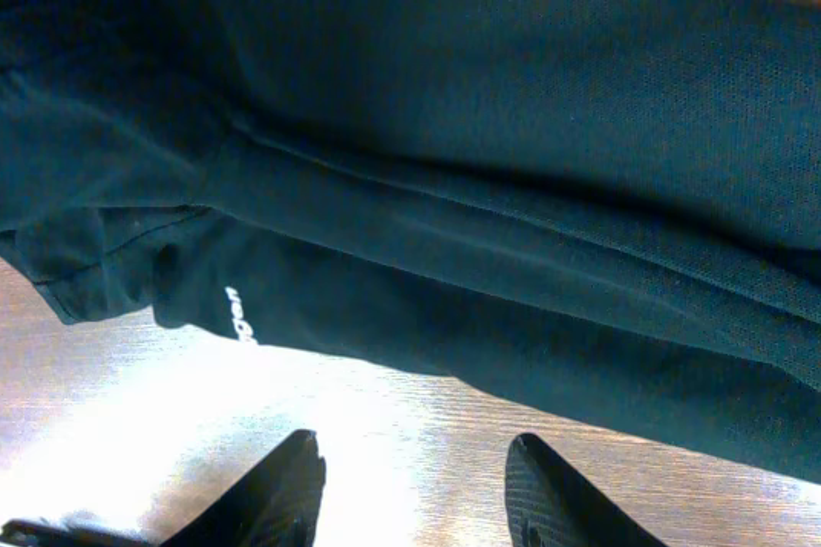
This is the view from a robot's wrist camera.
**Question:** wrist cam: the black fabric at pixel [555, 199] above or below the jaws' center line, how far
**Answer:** Up by 0.03 meters

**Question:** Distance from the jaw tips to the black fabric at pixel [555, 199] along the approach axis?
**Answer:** 0.07 meters

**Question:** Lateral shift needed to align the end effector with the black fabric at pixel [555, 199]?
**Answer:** Right by 0.04 meters

